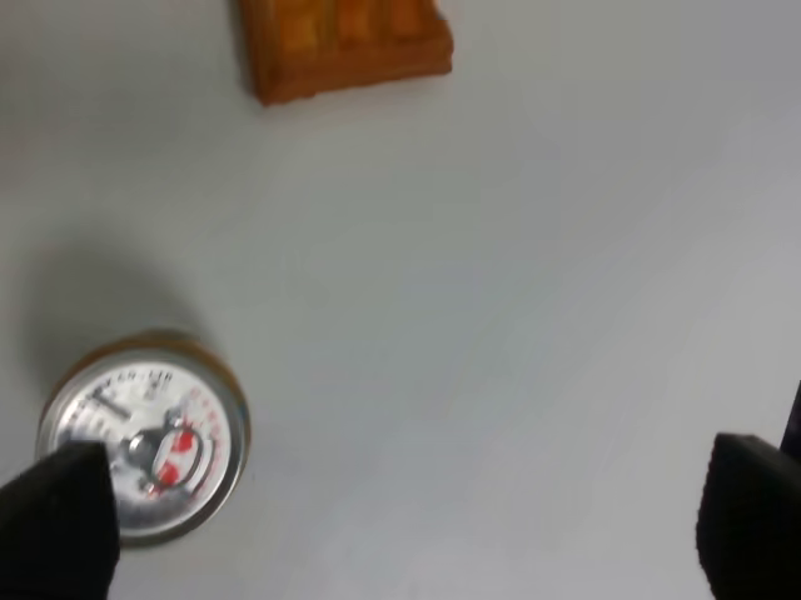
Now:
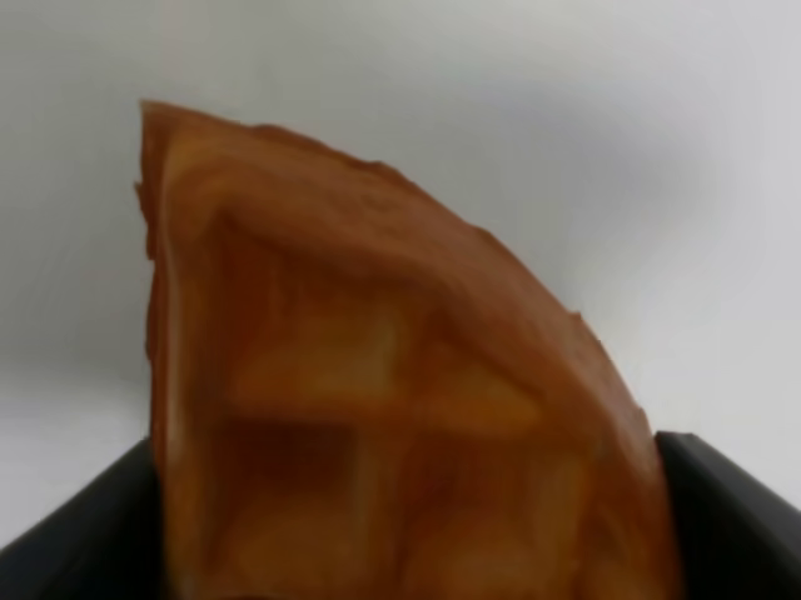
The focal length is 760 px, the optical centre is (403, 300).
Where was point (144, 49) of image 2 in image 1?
out of view
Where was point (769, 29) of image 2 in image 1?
out of view
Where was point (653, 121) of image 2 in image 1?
out of view
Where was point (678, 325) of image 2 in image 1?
out of view
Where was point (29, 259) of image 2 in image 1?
out of view
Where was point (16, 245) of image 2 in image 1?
out of view
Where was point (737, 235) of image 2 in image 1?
out of view
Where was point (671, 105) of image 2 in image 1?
out of view
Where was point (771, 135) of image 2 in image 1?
out of view
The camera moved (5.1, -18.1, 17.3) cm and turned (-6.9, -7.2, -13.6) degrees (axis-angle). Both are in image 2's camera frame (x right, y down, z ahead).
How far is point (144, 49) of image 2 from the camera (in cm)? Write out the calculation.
In image 1: out of view, so can't triangulate
Depth by eye ≈ 12.6 cm
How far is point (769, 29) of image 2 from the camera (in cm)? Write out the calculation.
In image 1: out of view, so can't triangulate
Depth by eye ≈ 13.7 cm
